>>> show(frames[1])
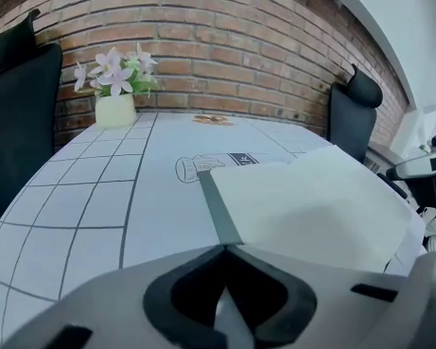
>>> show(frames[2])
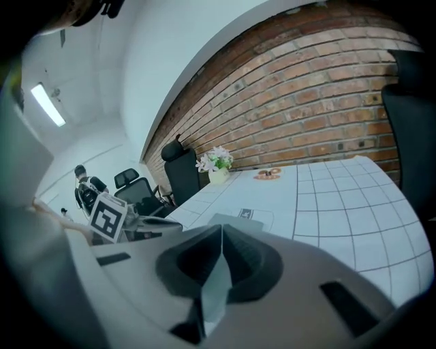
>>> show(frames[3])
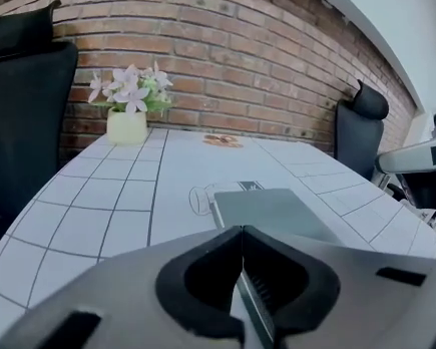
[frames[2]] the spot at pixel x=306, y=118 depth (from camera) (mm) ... 335
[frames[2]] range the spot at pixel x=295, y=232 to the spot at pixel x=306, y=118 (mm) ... 449
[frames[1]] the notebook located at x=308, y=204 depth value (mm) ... 153
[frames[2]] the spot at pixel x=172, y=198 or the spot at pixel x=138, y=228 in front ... spot at pixel x=138, y=228
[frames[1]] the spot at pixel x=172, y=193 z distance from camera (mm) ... 157
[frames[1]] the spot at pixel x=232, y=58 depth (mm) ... 431
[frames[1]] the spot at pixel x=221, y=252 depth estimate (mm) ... 95
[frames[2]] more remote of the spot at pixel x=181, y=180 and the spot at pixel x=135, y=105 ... spot at pixel x=135, y=105
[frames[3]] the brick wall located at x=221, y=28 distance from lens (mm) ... 376
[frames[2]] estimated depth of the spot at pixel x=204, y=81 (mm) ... 519
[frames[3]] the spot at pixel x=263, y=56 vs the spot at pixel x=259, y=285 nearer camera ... spot at pixel x=259, y=285
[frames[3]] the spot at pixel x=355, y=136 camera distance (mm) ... 579
